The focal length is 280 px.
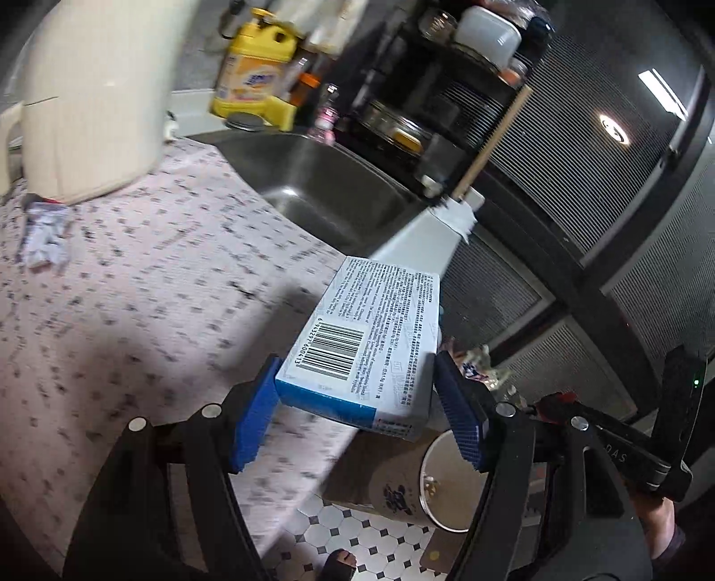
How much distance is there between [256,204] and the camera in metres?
0.306

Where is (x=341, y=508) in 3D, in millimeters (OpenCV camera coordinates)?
(-64, 886, 835)

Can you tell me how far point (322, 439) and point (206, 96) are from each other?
2.061ft

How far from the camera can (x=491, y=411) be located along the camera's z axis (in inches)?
2.74

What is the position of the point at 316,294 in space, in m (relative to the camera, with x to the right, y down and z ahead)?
(-0.038, 0.007, 0.254)

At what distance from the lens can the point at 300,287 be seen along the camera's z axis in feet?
0.827

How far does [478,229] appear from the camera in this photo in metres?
0.756

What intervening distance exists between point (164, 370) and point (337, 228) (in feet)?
1.672

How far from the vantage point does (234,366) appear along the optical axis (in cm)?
18.0

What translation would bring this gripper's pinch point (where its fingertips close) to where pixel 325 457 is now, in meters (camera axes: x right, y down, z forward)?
(-0.022, 0.085, 0.035)

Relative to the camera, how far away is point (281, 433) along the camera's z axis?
0.165 meters

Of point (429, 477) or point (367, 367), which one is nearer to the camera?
point (367, 367)

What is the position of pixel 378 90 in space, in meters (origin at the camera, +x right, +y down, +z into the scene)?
(0.059, -0.539, 0.611)

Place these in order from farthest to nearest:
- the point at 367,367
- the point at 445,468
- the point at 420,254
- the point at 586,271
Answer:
the point at 586,271 → the point at 445,468 → the point at 420,254 → the point at 367,367

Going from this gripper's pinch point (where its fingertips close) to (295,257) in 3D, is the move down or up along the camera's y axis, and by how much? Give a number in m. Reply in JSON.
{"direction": "up", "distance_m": 0.065}

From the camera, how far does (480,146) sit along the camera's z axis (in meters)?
0.444

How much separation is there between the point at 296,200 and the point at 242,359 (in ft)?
1.644

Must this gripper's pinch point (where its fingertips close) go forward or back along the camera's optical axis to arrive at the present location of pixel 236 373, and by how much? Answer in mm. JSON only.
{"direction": "forward", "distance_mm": 47}

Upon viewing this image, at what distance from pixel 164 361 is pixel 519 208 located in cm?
82.7

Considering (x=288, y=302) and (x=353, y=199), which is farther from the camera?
(x=353, y=199)

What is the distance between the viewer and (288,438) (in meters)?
0.164

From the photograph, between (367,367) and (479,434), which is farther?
(367,367)

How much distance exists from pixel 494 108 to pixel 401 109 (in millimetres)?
282

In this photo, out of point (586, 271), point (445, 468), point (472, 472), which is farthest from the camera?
point (586, 271)

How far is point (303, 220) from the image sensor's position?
59.8 cm

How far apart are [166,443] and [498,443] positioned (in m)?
0.097

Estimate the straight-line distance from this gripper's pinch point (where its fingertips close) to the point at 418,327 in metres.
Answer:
0.034
